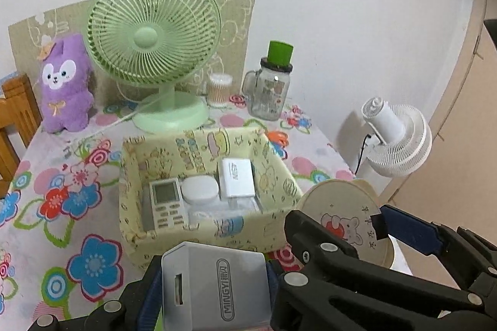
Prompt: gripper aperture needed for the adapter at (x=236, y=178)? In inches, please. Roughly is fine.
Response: 2

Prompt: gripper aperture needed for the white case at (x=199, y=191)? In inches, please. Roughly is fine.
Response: 2

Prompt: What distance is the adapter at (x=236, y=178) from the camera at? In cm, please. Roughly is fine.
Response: 34

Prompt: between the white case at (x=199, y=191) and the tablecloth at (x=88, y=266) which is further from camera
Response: white case

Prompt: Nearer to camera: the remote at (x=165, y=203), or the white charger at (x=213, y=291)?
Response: white charger

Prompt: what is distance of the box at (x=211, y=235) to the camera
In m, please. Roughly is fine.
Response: 0.22

